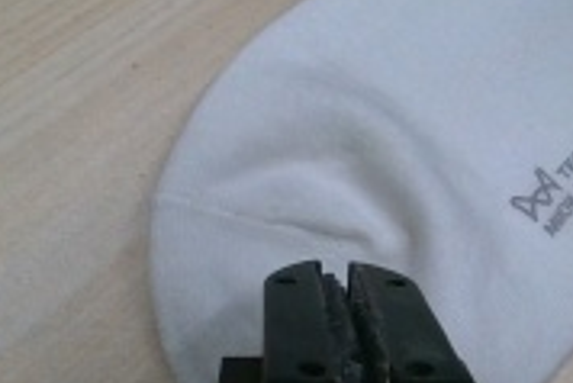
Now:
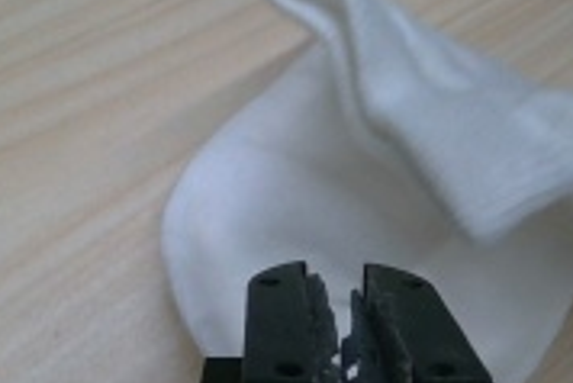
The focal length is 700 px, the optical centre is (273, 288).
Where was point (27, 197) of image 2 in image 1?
out of view
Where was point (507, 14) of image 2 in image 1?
out of view
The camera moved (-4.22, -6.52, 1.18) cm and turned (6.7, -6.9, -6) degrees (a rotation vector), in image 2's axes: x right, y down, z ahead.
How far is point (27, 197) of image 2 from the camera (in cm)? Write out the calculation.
Same point in image 1: out of view, so can't triangulate
Estimated depth: about 14.7 cm
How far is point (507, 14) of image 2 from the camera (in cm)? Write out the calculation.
Same point in image 1: out of view, so can't triangulate
Estimated depth: about 18.9 cm
